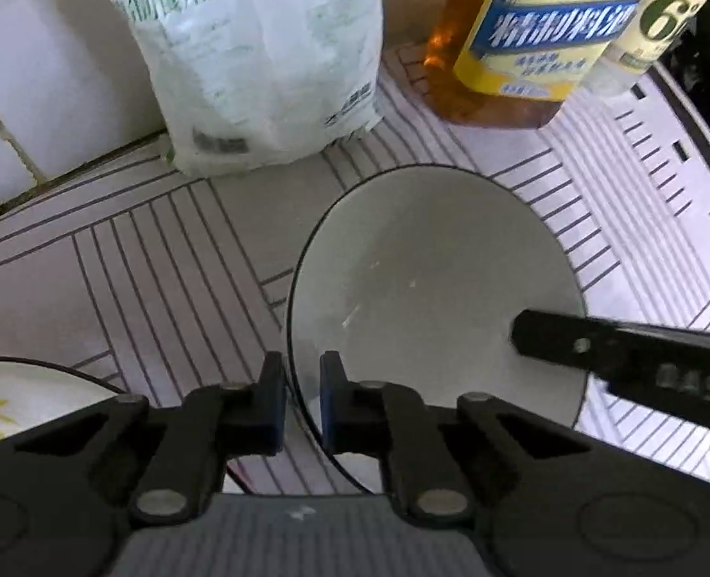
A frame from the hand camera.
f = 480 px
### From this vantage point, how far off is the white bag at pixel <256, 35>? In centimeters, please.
13.9 cm.

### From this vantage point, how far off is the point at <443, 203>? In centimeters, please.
17.7 cm.

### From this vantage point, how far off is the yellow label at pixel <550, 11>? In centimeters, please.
16.8 cm.

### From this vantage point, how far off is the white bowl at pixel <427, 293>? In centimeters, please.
18.3 cm.

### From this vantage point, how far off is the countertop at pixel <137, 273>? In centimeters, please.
20.4 cm.

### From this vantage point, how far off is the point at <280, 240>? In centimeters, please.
21.9 cm.

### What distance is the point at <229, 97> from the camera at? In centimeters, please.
15.1 cm.

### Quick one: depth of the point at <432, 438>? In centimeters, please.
8.2 cm.

